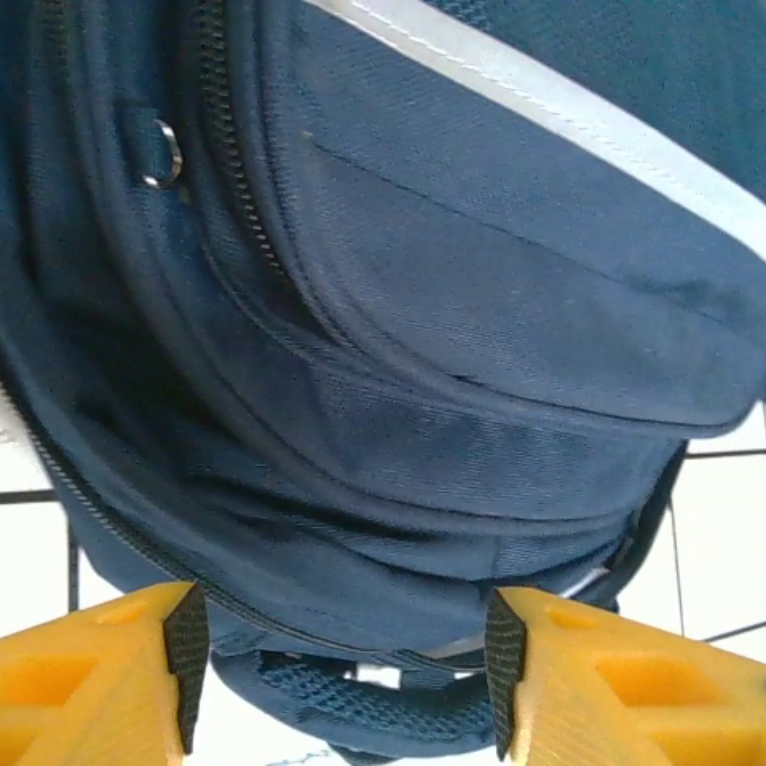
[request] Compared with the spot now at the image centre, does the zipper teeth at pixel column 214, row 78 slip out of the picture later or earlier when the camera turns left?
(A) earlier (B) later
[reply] (B)
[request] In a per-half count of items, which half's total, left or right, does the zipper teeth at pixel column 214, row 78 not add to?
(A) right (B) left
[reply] (A)
